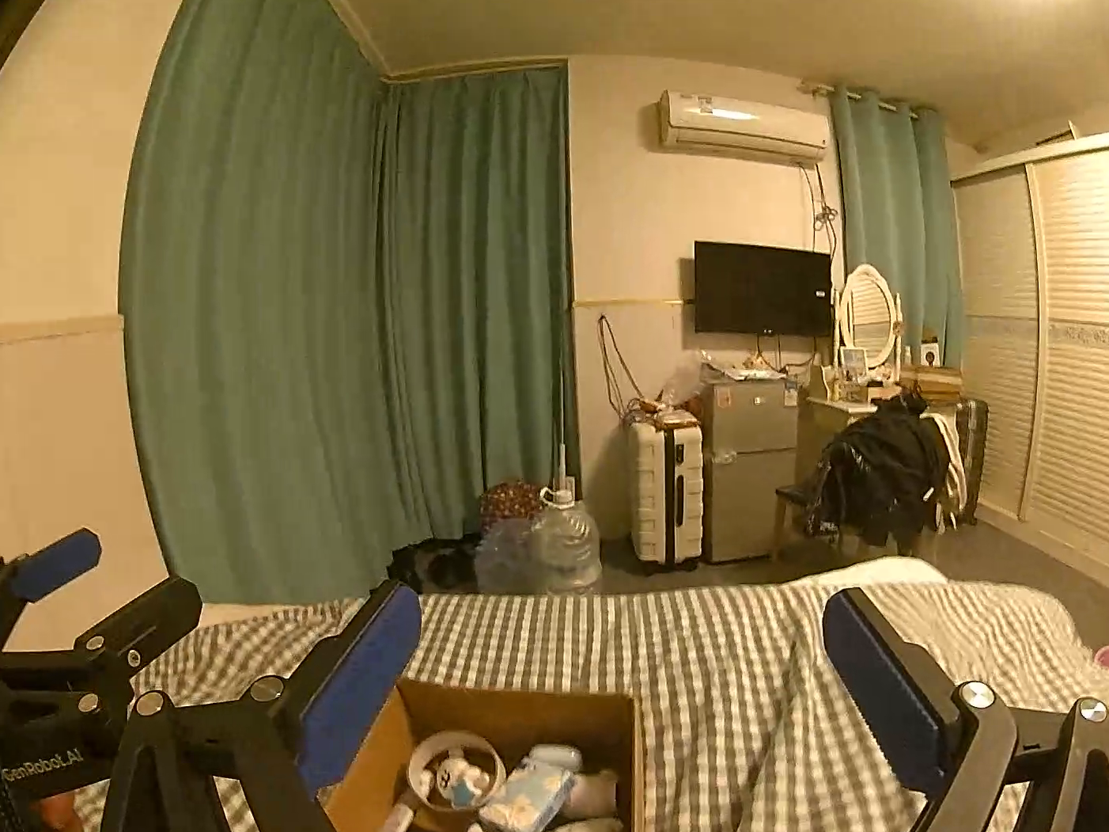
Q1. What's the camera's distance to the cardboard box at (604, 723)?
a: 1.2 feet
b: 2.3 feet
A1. a

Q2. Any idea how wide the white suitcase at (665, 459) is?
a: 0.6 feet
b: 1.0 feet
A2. b

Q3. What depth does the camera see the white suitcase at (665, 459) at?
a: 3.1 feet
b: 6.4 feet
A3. b

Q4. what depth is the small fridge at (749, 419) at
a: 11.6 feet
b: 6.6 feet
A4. b

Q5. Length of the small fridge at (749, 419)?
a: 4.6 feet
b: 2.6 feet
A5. b

